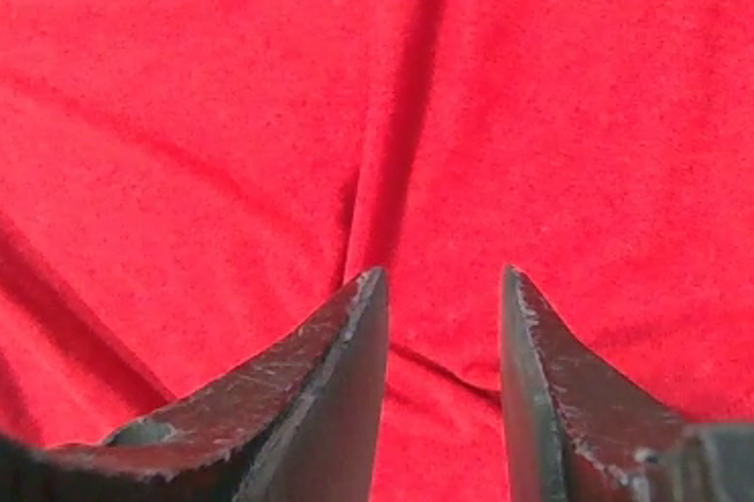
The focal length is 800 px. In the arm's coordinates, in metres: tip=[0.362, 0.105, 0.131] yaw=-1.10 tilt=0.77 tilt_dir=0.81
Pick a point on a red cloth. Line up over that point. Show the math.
Red cloth: pixel (206, 13)
Spot straight below the gripper: (567, 193)
Error right in the picture ≈ -0.133 m
Error up in the picture ≈ 0.060 m
Picture right, in the arm's axes = (cos(yaw), sin(yaw)) = (cos(-1.10), sin(-1.10)) = (0.454, -0.891)
Picture up, in the arm's axes = (-sin(yaw), cos(yaw)) = (0.891, 0.454)
Move = error right * picture right + error up * picture up = -0.133 * (0.454, -0.891) + 0.060 * (0.891, 0.454) = (-0.007, 0.146) m
Goal = tip + move = (0.362, 0.105) + (-0.007, 0.146) = (0.355, 0.251) m
Distance to move = sqrt((-0.007)^2 + 0.146^2) = 0.146 m
Lined up to begin with (within 0.02 m)? 0.146 >= 0.02, so no
